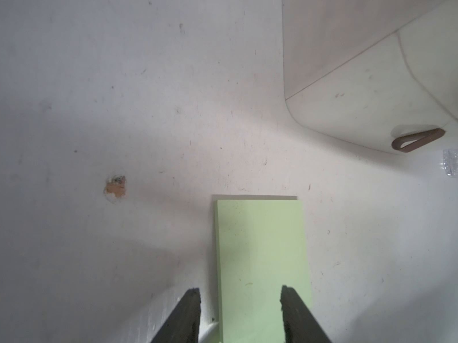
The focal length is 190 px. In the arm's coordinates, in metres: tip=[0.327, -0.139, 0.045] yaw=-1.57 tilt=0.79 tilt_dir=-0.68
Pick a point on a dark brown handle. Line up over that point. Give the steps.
Dark brown handle: pixel (417, 141)
Spot straight below the gripper: (207, 274)
Error right in the picture: about 0.183 m
Error up in the picture: about 0.094 m
Picture right, in the arm's axes = (cos(yaw), sin(yaw)) = (cos(-1.57), sin(-1.57)) = (0.001, -1.000)
Picture up, in the arm's axes = (-sin(yaw), cos(yaw)) = (1.000, 0.001)
Move = error right * picture right + error up * picture up = 0.183 * (0.001, -1.000) + 0.094 * (1.000, 0.001) = (0.094, -0.183) m
Target = tip + move = (0.327, -0.139) + (0.094, -0.183) = (0.421, -0.322) m
Distance to move = sqrt(0.094^2 + (-0.183)^2) = 0.206 m
Already lined up (within 0.02 m)? 0.206 >= 0.02, so no
